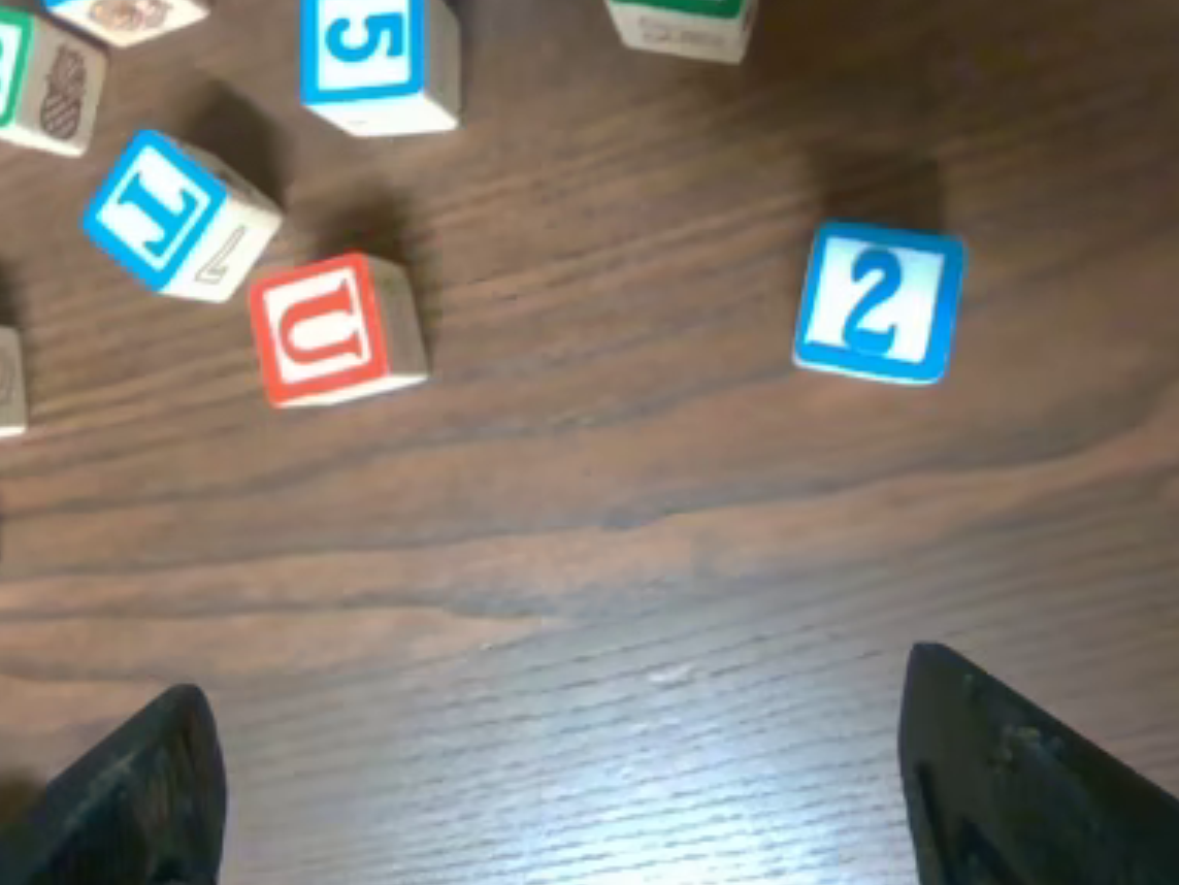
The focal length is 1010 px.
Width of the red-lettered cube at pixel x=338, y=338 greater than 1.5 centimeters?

Yes

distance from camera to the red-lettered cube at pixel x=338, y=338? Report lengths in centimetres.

23.2

